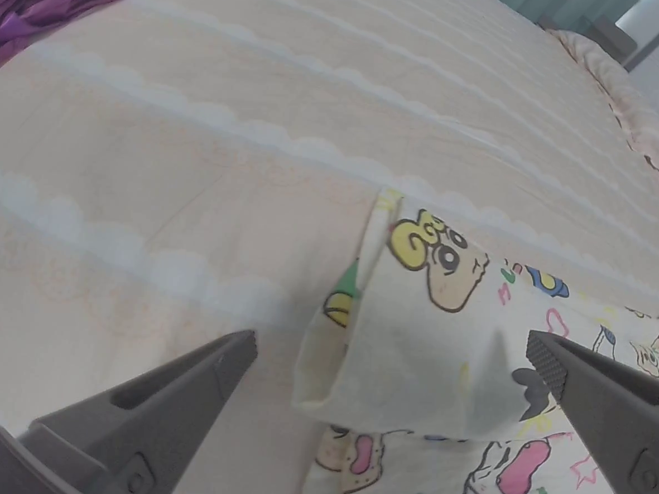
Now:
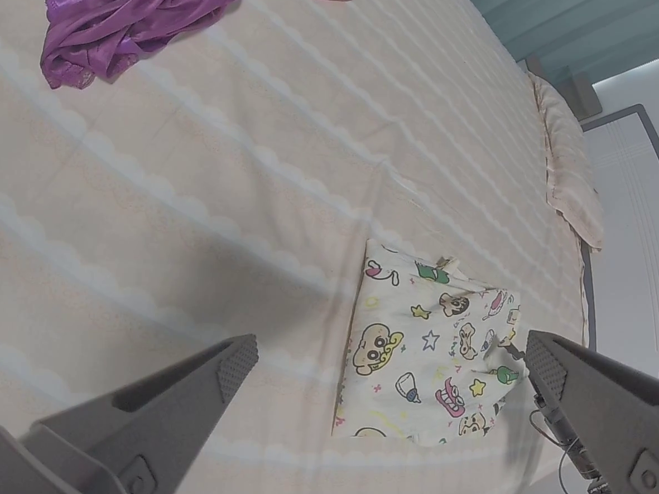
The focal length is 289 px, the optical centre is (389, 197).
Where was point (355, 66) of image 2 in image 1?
[350, 10]
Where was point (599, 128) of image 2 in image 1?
[642, 63]
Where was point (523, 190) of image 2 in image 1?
[606, 137]
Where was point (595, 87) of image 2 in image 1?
[619, 25]
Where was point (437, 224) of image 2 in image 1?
[542, 187]
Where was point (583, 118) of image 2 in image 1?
[622, 59]
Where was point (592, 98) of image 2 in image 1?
[621, 37]
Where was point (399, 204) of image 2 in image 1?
[479, 164]
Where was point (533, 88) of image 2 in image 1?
[560, 42]
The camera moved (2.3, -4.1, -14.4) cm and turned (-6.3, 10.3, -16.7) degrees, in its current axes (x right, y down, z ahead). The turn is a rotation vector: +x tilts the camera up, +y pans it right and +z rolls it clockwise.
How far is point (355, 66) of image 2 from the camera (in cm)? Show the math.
Same point in image 1: (350, 10)
Lens distortion: too large to triangulate
Depth ≈ 36.6 cm
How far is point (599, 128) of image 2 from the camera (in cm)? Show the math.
Same point in image 1: (642, 63)
Lens distortion: too large to triangulate
Depth ≈ 123.0 cm
